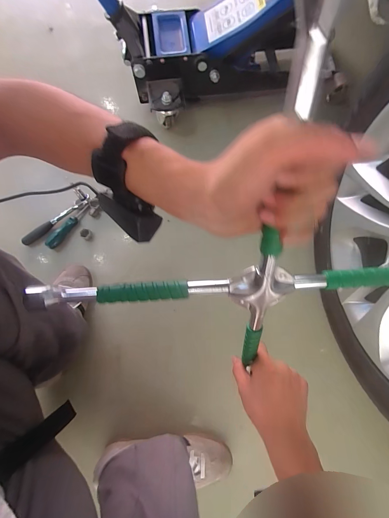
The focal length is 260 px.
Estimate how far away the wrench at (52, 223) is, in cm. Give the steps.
Opposite edges: (22, 244), (89, 197)
Real size across the line of sight: about 20.8 cm
Apparent size = sqrt((89 - 22)^2 + (244 - 197)^2) = 82 px
Depth = focal length * real size / apparent size = 260 * 20.8 / 82 = 66.0 cm
